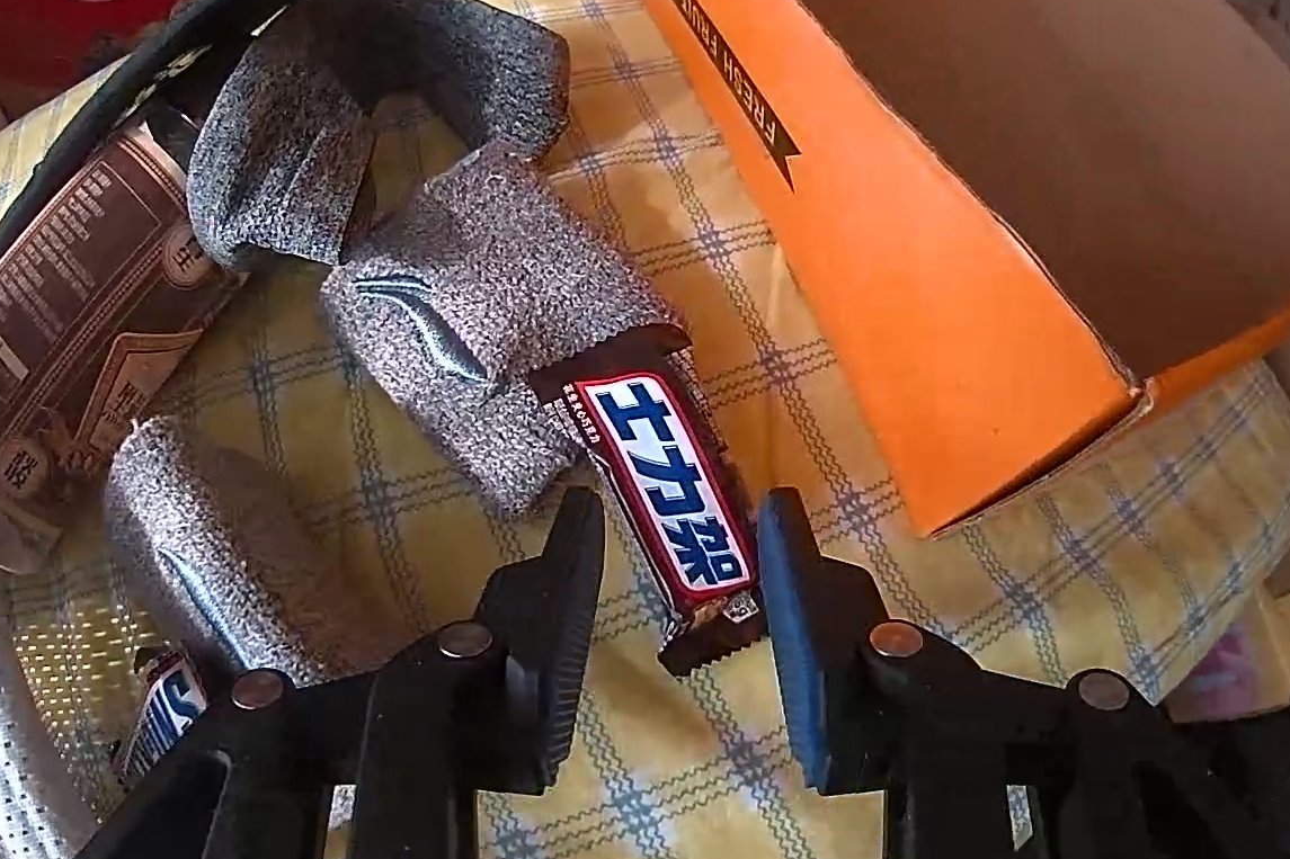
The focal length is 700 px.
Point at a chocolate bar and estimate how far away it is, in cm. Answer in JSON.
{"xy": [625, 395], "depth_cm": 15.9}
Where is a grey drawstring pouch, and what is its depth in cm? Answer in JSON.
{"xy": [481, 284], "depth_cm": 17.0}
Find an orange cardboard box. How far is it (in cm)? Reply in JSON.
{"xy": [1044, 187], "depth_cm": 26.3}
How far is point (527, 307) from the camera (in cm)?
17.2
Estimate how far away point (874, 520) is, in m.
0.18
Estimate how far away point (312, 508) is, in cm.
16.0
